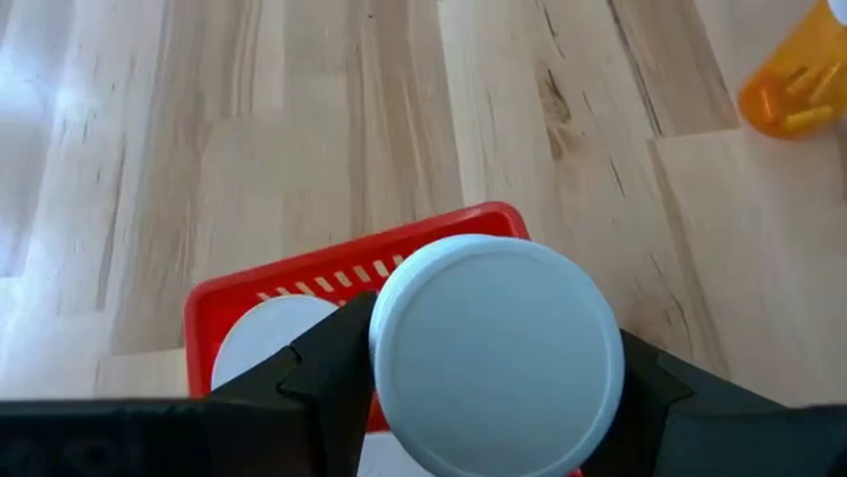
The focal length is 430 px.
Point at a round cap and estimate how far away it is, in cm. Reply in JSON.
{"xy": [281, 318], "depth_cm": 12.2}
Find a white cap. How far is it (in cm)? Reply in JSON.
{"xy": [498, 350], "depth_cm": 6.3}
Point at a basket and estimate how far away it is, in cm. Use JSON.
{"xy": [342, 270], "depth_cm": 13.6}
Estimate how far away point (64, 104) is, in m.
0.244
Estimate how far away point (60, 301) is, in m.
0.206
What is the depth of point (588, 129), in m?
0.206
